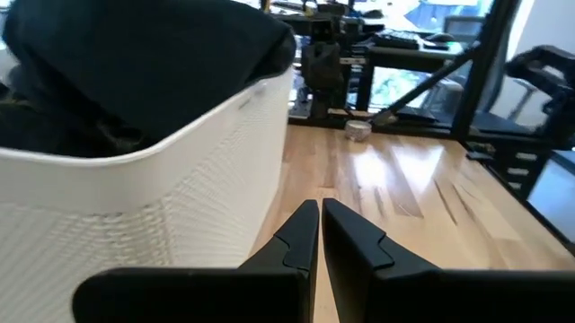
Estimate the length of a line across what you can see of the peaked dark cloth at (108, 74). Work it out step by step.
True span ≈ 19.8 cm
Edge pixels: (13, 74), (278, 74)
Span in the image = 278 - 13 = 265 px
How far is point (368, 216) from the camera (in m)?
0.447
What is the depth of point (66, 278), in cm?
14.0
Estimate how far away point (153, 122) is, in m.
0.185
